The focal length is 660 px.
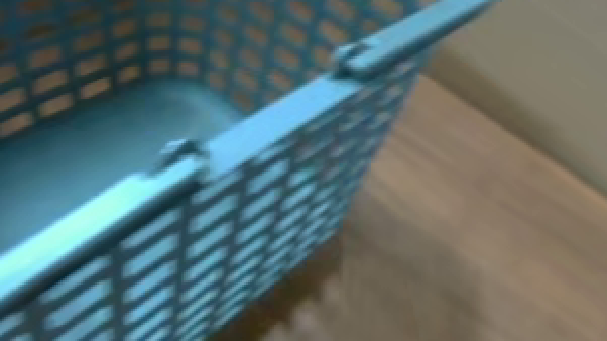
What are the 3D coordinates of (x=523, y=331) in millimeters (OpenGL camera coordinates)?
(194, -142, -547)

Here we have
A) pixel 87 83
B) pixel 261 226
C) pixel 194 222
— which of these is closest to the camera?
pixel 194 222

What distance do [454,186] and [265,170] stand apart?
371 millimetres

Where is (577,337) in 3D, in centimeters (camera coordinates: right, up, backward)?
(24.7, -15.0, -55.0)

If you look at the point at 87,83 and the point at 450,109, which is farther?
the point at 450,109

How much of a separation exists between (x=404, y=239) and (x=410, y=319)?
0.087 meters

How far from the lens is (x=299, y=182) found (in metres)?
0.374

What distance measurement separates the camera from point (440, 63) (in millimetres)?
759

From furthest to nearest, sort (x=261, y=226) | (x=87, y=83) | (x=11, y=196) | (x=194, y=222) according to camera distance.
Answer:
1. (x=87, y=83)
2. (x=11, y=196)
3. (x=261, y=226)
4. (x=194, y=222)

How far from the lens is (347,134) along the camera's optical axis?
1.258 feet

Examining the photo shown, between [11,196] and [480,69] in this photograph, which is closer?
[11,196]

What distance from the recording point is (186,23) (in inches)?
24.11

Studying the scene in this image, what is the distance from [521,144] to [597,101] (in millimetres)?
101

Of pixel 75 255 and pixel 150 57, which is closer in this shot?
pixel 75 255

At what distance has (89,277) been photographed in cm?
26.4

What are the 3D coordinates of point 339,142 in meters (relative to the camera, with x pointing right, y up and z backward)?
(0.022, 0.016, -0.385)

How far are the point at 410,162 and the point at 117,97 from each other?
28.2 cm

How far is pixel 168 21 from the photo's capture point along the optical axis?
2.015 feet

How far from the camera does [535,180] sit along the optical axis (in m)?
0.683

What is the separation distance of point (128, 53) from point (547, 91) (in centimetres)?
41.7

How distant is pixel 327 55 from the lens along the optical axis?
518 mm

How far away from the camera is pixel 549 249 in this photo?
618 mm

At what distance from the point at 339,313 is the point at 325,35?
221mm
